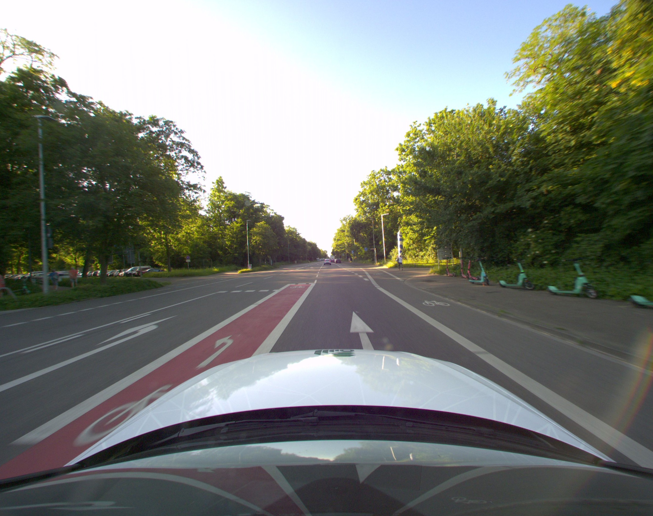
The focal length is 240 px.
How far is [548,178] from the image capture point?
8.29m

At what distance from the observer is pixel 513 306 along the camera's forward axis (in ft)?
21.8

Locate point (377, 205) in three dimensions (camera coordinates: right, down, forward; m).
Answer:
(9.38, -10.20, 49.99)

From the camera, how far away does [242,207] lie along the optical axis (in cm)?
5662

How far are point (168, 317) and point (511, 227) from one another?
1489 cm

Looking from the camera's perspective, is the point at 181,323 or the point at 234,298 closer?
the point at 181,323

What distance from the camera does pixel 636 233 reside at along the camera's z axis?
25.3 feet

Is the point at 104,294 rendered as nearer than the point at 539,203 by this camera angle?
No

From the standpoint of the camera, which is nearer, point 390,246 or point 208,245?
point 390,246

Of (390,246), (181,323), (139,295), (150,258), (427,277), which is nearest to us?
(181,323)

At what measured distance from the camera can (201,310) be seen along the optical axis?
7.74 metres

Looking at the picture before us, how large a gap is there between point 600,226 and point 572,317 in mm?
6680

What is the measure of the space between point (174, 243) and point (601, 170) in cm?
5008

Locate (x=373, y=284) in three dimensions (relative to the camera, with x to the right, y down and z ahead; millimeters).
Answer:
(2359, 1522, 13490)

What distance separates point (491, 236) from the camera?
43.3ft

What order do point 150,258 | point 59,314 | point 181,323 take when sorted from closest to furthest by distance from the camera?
point 181,323 → point 59,314 → point 150,258

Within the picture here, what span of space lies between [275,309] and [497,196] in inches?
499

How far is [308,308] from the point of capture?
7358 millimetres

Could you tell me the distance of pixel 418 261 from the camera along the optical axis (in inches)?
1373

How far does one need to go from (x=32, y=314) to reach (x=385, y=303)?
12.6 metres

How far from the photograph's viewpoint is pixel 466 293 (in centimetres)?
904

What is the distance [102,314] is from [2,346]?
127 inches

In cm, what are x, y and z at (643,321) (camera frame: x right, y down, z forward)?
(600, 123, 469)
